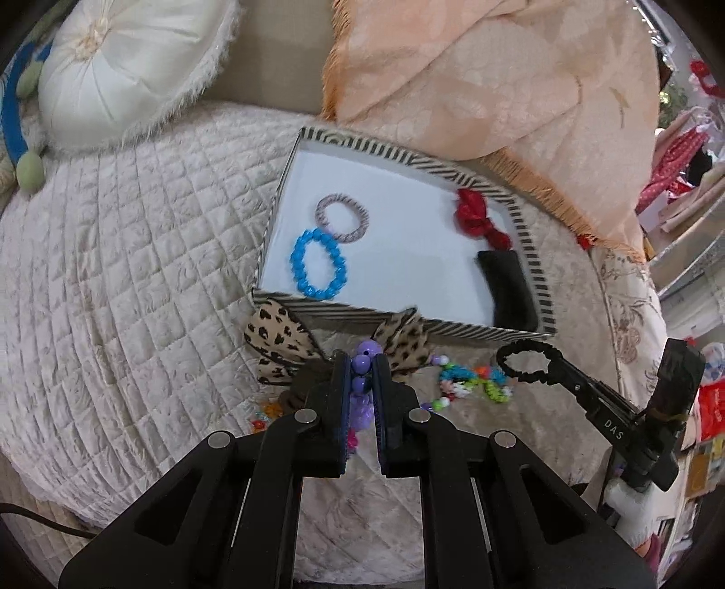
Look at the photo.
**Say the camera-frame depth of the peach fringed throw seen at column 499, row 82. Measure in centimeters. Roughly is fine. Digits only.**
29

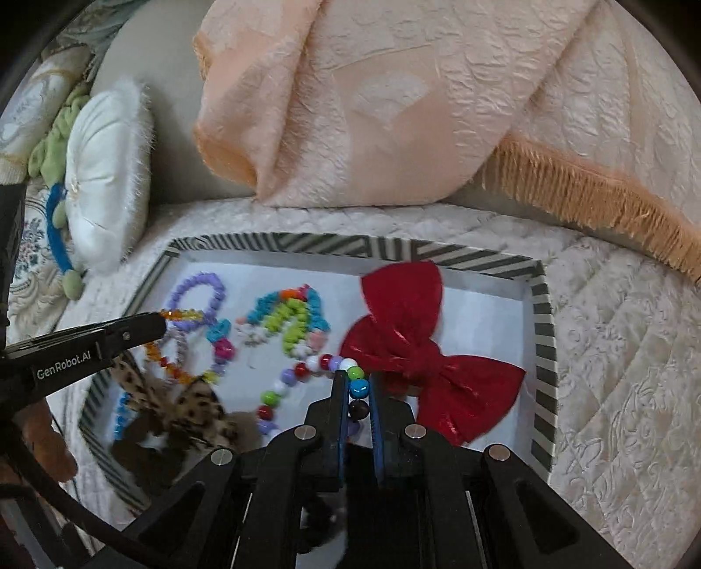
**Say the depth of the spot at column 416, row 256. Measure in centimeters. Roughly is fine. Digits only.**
16

